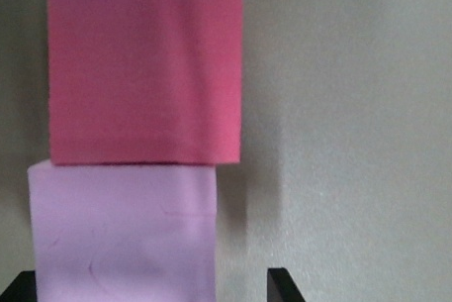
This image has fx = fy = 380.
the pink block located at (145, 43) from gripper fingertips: 0.100 meters
